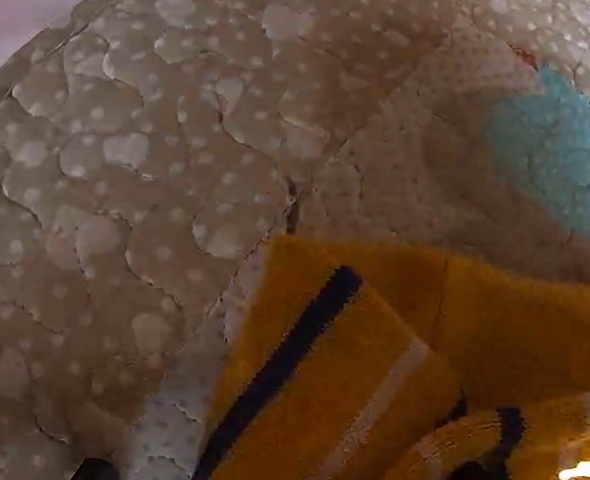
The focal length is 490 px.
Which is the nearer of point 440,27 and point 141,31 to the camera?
point 141,31

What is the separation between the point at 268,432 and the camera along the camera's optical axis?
0.305 feet

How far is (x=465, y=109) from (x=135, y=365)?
123 millimetres

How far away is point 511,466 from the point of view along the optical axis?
9.4 cm

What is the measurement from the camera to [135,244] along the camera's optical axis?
116 millimetres

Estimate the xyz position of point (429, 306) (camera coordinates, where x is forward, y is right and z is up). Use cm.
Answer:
(11.0, 3.1, -1.5)

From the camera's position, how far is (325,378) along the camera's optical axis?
0.10 m

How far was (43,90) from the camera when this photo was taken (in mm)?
124

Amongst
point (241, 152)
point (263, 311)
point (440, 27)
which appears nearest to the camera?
point (263, 311)

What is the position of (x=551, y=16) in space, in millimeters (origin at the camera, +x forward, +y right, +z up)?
(165, 101, 94)

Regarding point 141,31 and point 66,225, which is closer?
point 66,225

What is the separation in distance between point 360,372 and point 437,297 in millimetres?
27

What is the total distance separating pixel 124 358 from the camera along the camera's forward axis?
0.351 ft

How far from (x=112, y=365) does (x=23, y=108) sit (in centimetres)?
7.7

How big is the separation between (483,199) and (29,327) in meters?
0.13

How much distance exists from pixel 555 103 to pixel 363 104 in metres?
0.07

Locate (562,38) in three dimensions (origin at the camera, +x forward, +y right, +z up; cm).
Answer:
(16.2, 10.3, 8.3)

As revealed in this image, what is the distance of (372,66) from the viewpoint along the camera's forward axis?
0.485 feet

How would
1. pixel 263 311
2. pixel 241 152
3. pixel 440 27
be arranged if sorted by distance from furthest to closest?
pixel 440 27
pixel 241 152
pixel 263 311

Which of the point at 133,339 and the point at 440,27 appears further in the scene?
the point at 440,27

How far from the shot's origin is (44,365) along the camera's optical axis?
102 mm

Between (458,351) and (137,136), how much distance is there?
0.320 feet

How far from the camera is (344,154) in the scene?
13.6 cm
